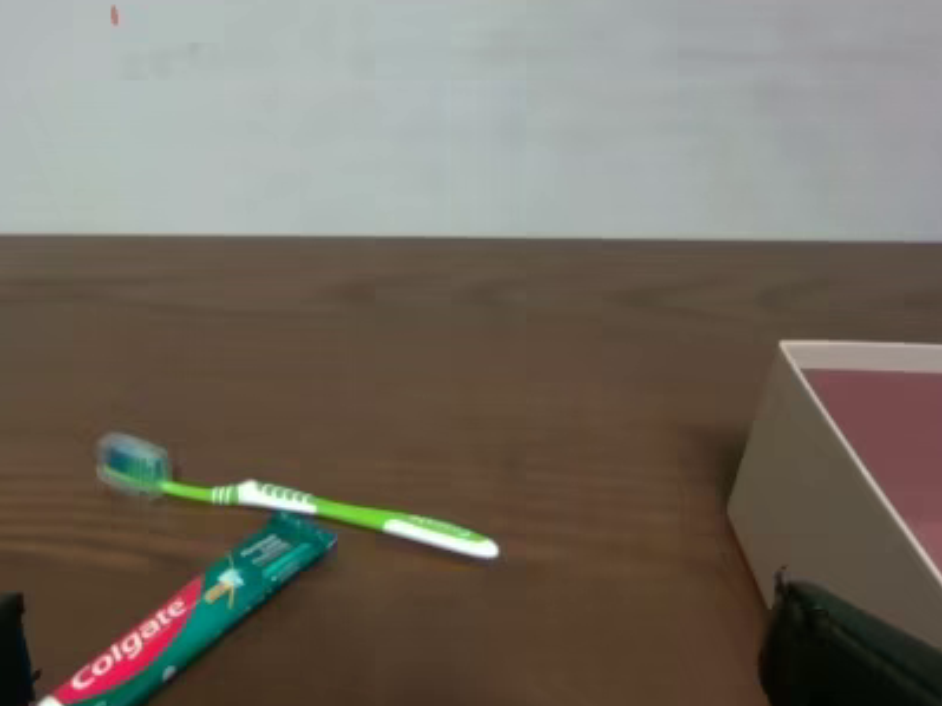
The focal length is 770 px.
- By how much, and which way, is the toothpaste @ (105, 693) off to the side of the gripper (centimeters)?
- Left 9.2 centimeters.
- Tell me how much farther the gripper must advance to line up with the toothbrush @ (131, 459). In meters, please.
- About 0.227 meters.
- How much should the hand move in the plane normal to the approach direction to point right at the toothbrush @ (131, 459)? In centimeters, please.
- Left 11.6 centimeters, then down 12.7 centimeters.
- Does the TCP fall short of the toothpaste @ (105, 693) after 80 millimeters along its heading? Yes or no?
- Yes.
